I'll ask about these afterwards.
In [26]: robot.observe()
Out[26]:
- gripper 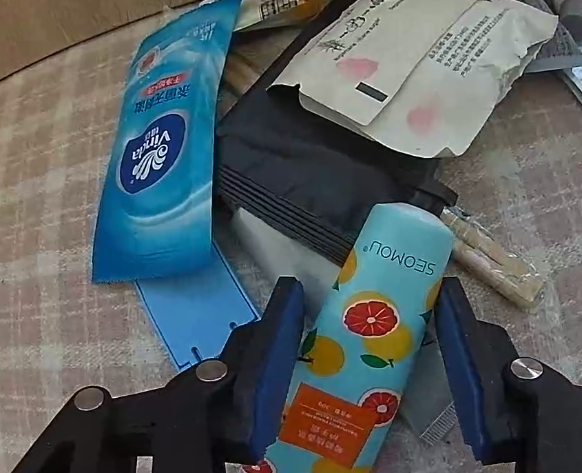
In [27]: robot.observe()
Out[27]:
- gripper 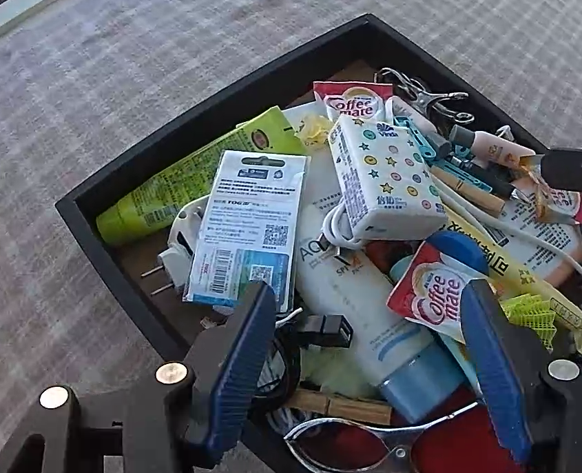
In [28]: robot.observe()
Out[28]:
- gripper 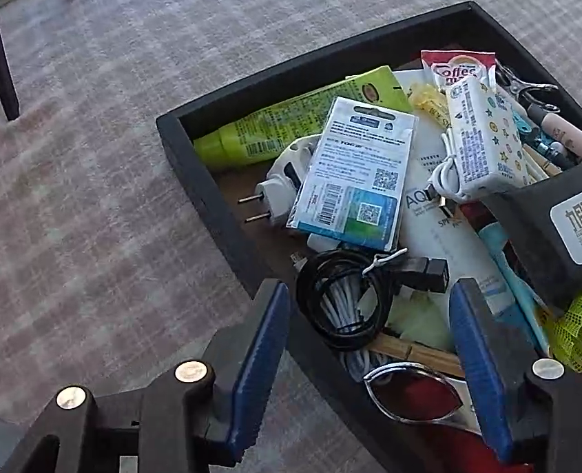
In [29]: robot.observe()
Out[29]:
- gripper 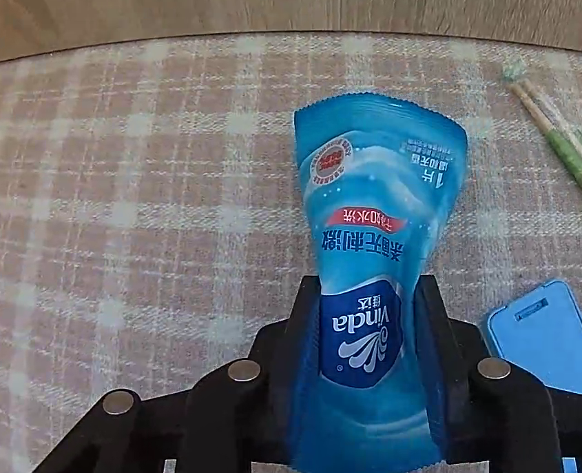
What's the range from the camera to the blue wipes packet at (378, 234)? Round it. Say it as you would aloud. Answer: eleven centimetres
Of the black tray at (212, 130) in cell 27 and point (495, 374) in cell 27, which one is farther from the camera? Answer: the black tray at (212, 130) in cell 27
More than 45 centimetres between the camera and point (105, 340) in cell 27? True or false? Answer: false
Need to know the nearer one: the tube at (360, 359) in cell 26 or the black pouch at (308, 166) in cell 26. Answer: the tube
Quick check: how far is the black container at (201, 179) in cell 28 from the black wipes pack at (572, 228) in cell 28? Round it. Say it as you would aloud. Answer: twenty-two centimetres
